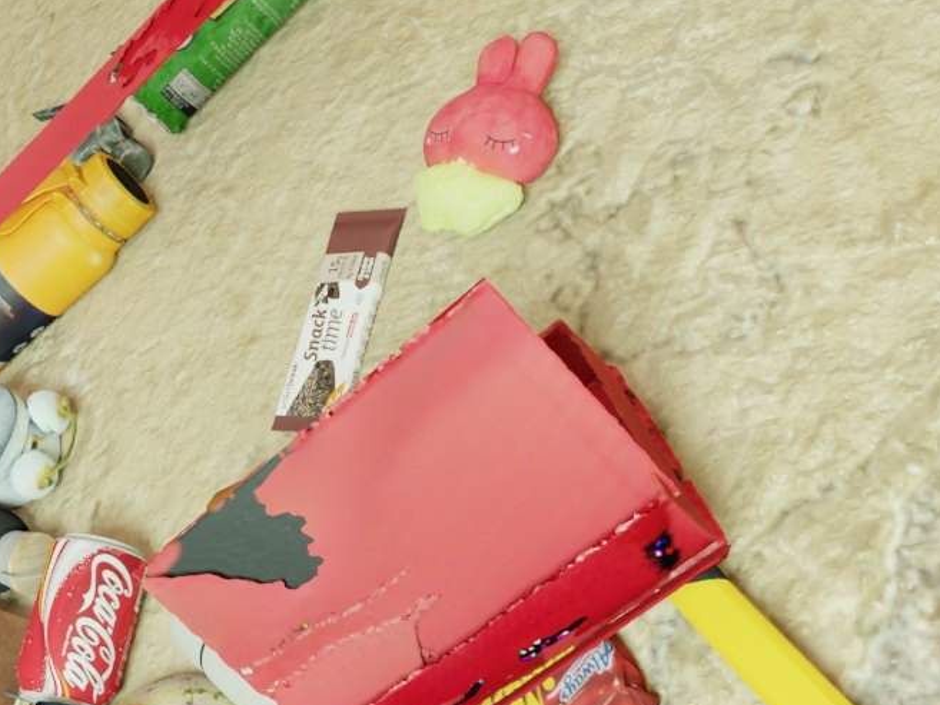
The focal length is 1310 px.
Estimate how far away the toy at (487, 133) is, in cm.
80.0
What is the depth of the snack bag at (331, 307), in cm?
83.7
